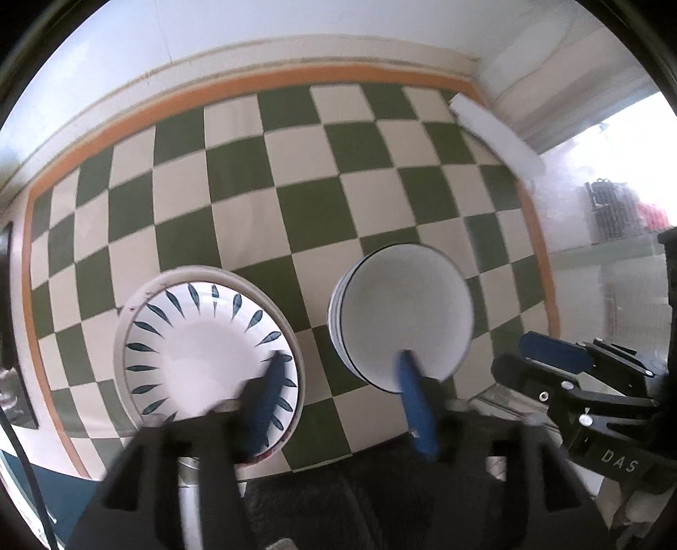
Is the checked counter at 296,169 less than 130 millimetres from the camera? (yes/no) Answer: No
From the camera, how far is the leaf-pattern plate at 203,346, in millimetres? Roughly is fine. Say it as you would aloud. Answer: Two hundred twenty-five millimetres
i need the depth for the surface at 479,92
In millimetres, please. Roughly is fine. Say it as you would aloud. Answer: Three hundred fifty-eight millimetres
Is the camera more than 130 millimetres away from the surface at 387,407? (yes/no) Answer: Yes
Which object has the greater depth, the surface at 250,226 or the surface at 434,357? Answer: The surface at 250,226
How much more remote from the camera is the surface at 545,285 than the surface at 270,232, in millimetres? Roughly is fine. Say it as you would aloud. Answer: Seventy-one millimetres
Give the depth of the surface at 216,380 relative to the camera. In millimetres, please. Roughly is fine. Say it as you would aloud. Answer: Two hundred twenty-six millimetres
